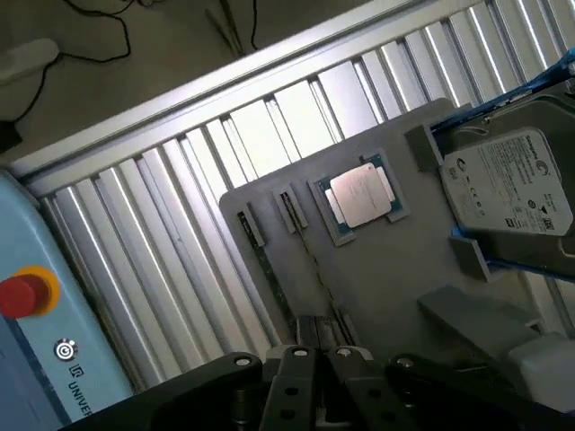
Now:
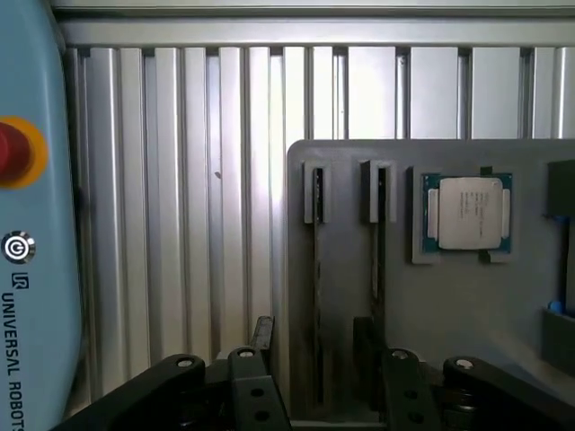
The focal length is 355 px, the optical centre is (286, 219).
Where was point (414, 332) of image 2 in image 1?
[363, 292]
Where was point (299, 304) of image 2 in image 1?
[274, 307]
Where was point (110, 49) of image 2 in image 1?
[68, 188]
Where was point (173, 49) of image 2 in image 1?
[111, 169]
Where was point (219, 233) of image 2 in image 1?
[198, 281]
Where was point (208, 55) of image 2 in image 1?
[138, 160]
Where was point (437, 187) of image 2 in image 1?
[329, 187]
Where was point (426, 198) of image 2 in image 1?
[326, 198]
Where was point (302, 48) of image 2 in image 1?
[198, 129]
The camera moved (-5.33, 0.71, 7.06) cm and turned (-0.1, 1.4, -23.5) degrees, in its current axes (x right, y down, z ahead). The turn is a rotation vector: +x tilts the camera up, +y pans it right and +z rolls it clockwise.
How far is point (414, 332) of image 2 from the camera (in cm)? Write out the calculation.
Same point in image 1: (363, 292)
Lens distortion: small
With the camera's turn undone = (363, 292) rotated by (0.1, -1.4, 23.5) degrees = (319, 314)
Disparity in x = 319 - 414 = -95 px
Pixels from centre = 319 - 286 = 33 px
Depth = (focal length * move right - pixels from centre * move ahead) / disparity = (355 * (-5.33) - 33 * 7.06) / (-95) = (-1892.15 - 232.98) / (-95) = -2125.13 / (-95) = 22.4 cm
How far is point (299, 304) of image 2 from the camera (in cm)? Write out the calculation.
Same point in image 1: (274, 307)
Lens distortion: small
With the camera's turn undone = (274, 307) rotated by (0.1, -1.4, 23.5) degrees = (231, 293)
Disparity in x = 231 - 299 = -68 px
Pixels from centre = 231 - 286 = -55 px
Depth = (focal length * move right - pixels from centre * move ahead) / disparity = (355 * (-5.33) - (-55) * 7.06) / (-68) = (-1892.15 - (-388.3)) / (-68) = -1503.85 / (-68) = 22.1 cm
